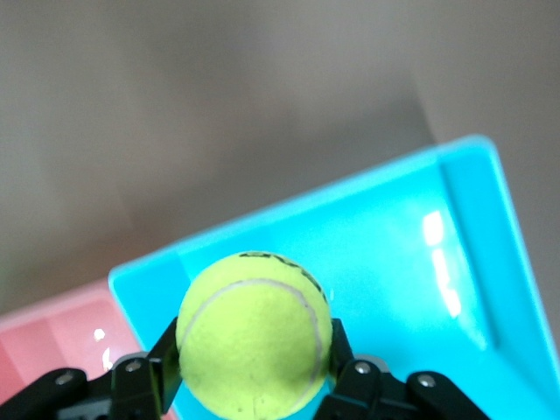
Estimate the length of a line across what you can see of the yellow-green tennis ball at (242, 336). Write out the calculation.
Actual size ≈ 5.9 cm
Endpoints: (176, 336), (331, 336)
Size in pixels = 331 - 176 = 155 px
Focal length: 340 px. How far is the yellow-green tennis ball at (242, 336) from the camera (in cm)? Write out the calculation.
Depth = focal length × actual size / size in pixels = 340 × 5.9 / 155 = 12.9 cm
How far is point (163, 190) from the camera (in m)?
0.375
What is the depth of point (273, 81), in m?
0.327
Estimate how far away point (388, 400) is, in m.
0.104
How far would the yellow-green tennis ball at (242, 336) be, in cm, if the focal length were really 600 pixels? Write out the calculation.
Depth = focal length × actual size / size in pixels = 600 × 5.9 / 155 = 22.8 cm
